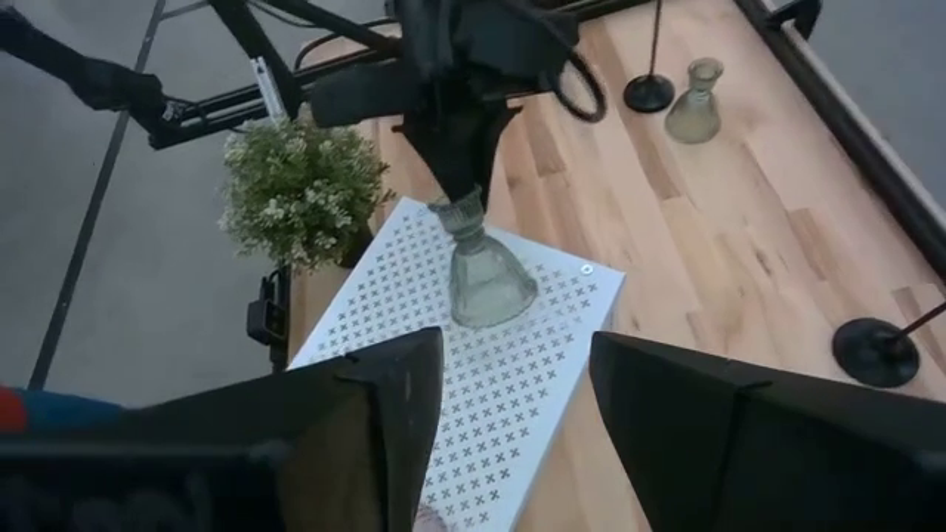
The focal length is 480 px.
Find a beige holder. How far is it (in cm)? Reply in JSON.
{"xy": [691, 101], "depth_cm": 59.3}
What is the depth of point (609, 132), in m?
0.659
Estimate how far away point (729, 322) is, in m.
0.502
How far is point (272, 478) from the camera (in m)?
0.038
